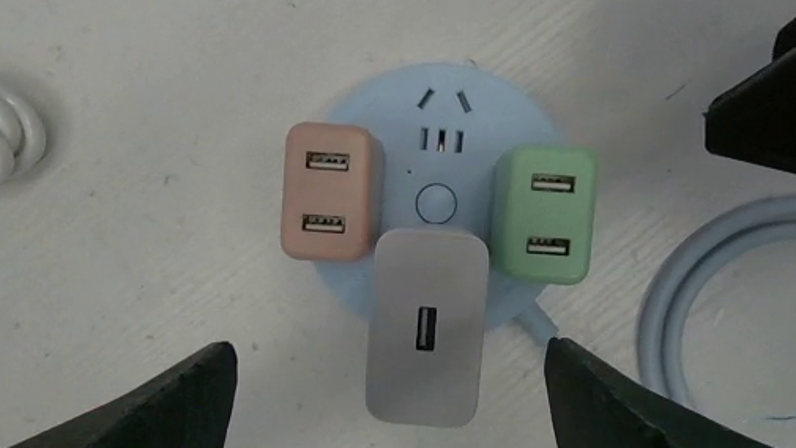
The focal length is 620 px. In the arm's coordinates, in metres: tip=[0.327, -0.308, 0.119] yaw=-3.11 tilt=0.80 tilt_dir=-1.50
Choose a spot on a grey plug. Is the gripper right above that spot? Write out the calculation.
Grey plug: at (426, 328)
Going straight down, the gripper lands at: (398, 332)
Offset right in the image ≈ 0.007 m
Offset up in the image ≈ 0.001 m
Image right, in the arm's axes = (cos(yaw), sin(yaw)) = (cos(-3.11), sin(-3.11)) = (-1.000, -0.032)
Image up, in the arm's axes = (-sin(yaw), cos(yaw)) = (0.032, -1.000)
Move = offset right * image right + offset up * image up = 0.007 * (-1.000, -0.032) + 0.001 * (0.032, -1.000) = (-0.007, -0.001) m
Target = tip + move = (0.327, -0.308) + (-0.007, -0.001) = (0.320, -0.309) m
Distance to move = sqrt((-0.007)^2 + (-0.001)^2) = 0.007 m
Lined up (within 0.02 m)? 0.007 < 0.02, so yes
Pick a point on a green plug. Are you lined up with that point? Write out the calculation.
Green plug: at (547, 215)
Going straight down, the gripper lands at: (398, 332)
Offset right in the image ≈ 0.042 m
Offset up in the image ≈ 0.032 m
Image right, in the arm's axes = (cos(yaw), sin(yaw)) = (cos(-3.11), sin(-3.11)) = (-1.000, -0.032)
Image up, in the arm's axes = (-sin(yaw), cos(yaw)) = (0.032, -1.000)
Move = offset right * image right + offset up * image up = 0.042 * (-1.000, -0.032) + 0.032 * (0.032, -1.000) = (-0.041, -0.033) m
Target = tip + move = (0.327, -0.308) + (-0.041, -0.033) = (0.286, -0.341) m
Distance to move = sqrt((-0.041)^2 + (-0.033)^2) = 0.053 m
Lined up (within 0.02 m)? 0.053 >= 0.02, so no
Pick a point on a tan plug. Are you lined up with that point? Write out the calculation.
Tan plug: at (330, 190)
Going straight down, the gripper lands at: (398, 332)
Offset right in the image ≈ -0.021 m
Offset up in the image ≈ 0.039 m
Image right, in the arm's axes = (cos(yaw), sin(yaw)) = (cos(-3.11), sin(-3.11)) = (-1.000, -0.032)
Image up, in the arm's axes = (-sin(yaw), cos(yaw)) = (0.032, -1.000)
Move = offset right * image right + offset up * image up = -0.021 * (-1.000, -0.032) + 0.039 * (0.032, -1.000) = (0.022, -0.038) m
Target = tip + move = (0.327, -0.308) + (0.022, -0.038) = (0.349, -0.346) m
Distance to move = sqrt(0.022^2 + (-0.038)^2) = 0.044 m
Lined up (within 0.02 m)? 0.044 >= 0.02, so no
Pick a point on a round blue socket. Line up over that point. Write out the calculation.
Round blue socket: at (448, 123)
Going straight down, the gripper lands at: (398, 332)
Offset right in the image ≈ 0.014 m
Offset up in the image ≈ 0.069 m
Image right, in the arm's axes = (cos(yaw), sin(yaw)) = (cos(-3.11), sin(-3.11)) = (-1.000, -0.032)
Image up, in the arm's axes = (-sin(yaw), cos(yaw)) = (0.032, -1.000)
Move = offset right * image right + offset up * image up = 0.014 * (-1.000, -0.032) + 0.069 * (0.032, -1.000) = (-0.012, -0.069) m
Target = tip + move = (0.327, -0.308) + (-0.012, -0.069) = (0.315, -0.377) m
Distance to move = sqrt((-0.012)^2 + (-0.069)^2) = 0.070 m
Lined up before the move (within 0.02 m)? 0.070 >= 0.02, so no
